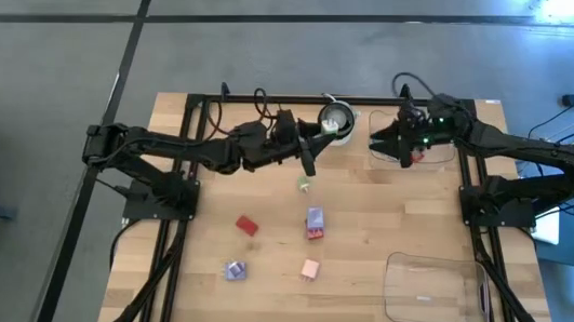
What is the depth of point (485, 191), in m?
0.913
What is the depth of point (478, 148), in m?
0.764
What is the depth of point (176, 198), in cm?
92.4
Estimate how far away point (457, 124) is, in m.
0.764
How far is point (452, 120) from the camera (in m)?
0.743
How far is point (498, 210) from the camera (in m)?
0.936
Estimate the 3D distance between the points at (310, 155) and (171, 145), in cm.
28.6
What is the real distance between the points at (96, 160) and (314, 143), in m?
0.432
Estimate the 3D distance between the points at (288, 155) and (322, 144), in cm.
8.2
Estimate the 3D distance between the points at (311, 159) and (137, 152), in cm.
34.7
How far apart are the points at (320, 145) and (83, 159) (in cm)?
48.1
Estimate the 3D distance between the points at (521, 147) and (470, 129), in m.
0.109
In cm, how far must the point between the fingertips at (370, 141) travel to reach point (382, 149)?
4.9
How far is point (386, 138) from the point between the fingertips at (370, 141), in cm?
5.0
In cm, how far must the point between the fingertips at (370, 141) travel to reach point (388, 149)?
6.1
